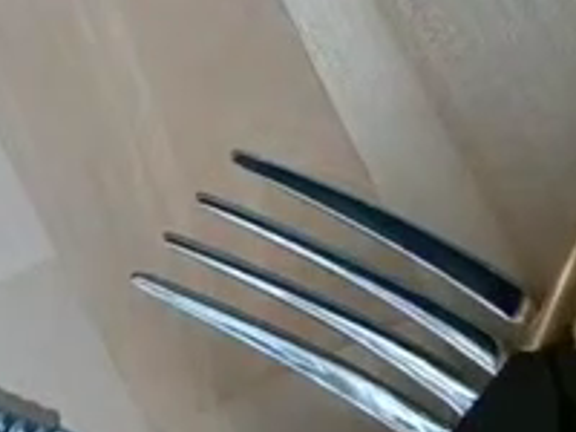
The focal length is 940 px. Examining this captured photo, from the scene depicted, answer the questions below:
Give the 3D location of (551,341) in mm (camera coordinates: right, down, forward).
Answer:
(32, 15, 110)

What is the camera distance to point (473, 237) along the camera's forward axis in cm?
11.5

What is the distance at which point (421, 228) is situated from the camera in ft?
0.384

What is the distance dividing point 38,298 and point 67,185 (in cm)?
1.8

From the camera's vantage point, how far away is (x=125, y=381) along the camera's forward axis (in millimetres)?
139

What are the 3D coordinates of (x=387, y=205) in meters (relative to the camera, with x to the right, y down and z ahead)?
(0.013, -0.001, 0.119)

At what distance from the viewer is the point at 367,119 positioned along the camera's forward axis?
118mm

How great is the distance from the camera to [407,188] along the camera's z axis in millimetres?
117

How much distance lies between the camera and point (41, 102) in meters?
0.136

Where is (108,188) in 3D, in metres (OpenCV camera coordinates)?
(-0.024, -0.004, 0.134)

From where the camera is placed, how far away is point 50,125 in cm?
13.6

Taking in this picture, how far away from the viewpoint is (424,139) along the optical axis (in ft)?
0.377

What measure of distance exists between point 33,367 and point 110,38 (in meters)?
0.050

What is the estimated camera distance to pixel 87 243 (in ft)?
0.451
